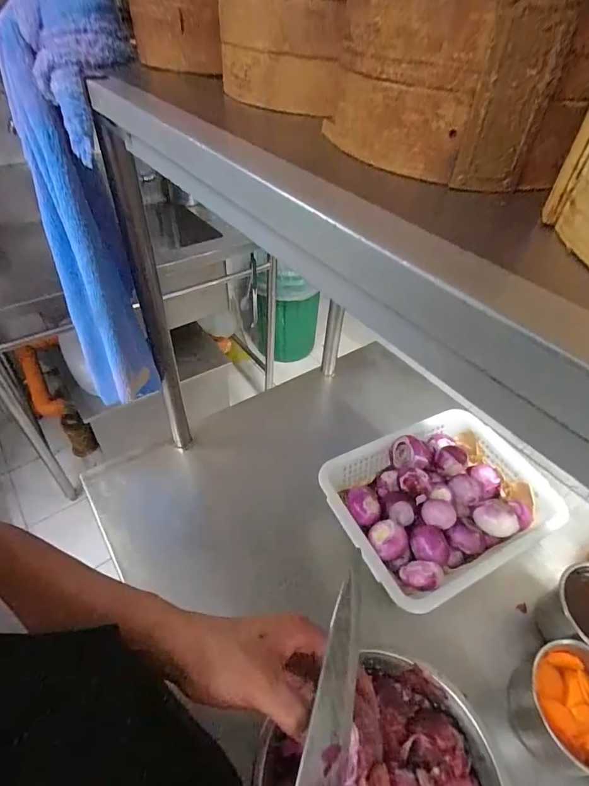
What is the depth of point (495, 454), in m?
0.586
